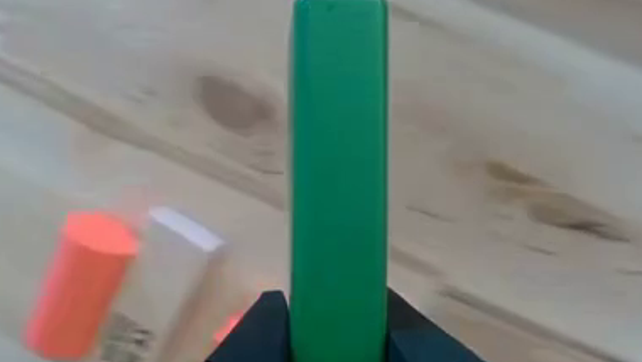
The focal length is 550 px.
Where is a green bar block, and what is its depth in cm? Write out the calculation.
Location: (342, 22)
Edges: (293, 238), (386, 238)
Size in the image = 386 - 293 = 93 px
Real size ≈ 1.4 cm
Depth = focal length × real size / size in the image = 550 × 1.4 / 93 = 8.3 cm
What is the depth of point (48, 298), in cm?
23.8
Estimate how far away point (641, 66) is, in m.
0.176
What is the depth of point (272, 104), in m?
0.214
